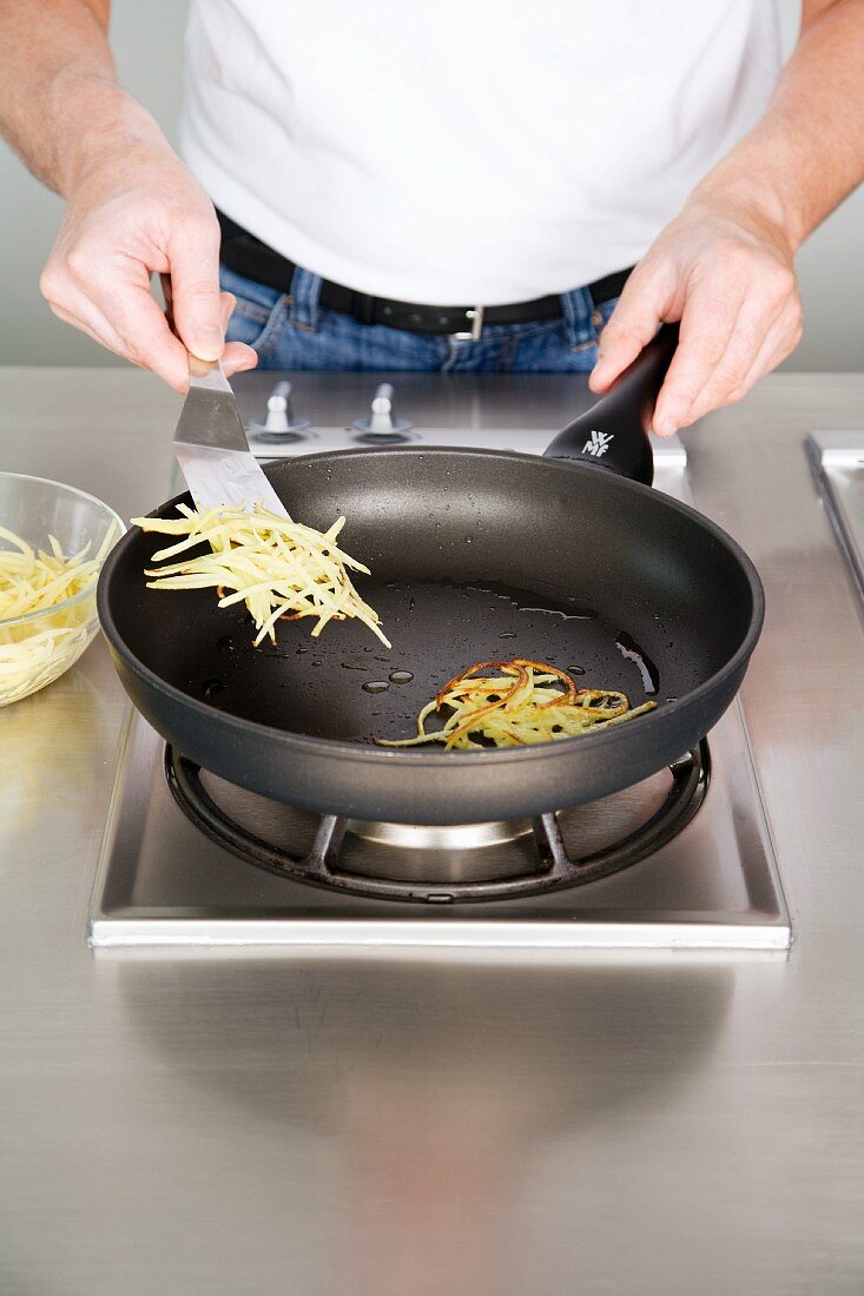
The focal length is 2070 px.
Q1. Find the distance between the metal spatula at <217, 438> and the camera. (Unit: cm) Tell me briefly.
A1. The camera sees the metal spatula at <217, 438> at a depth of 97.5 cm.

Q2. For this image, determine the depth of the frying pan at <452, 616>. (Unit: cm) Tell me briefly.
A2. The frying pan at <452, 616> has a depth from the camera of 98.4 cm.

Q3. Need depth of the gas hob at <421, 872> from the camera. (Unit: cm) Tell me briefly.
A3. The distance from the camera to the gas hob at <421, 872> is 84.6 cm.

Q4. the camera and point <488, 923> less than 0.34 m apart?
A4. No

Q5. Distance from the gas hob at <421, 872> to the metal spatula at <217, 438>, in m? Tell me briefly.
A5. distance from the metal spatula at <217, 438> to the gas hob at <421, 872> is roughly 0.250 m

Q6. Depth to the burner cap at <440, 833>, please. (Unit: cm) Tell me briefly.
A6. The distance between the lens and the burner cap at <440, 833> is 86.3 cm.

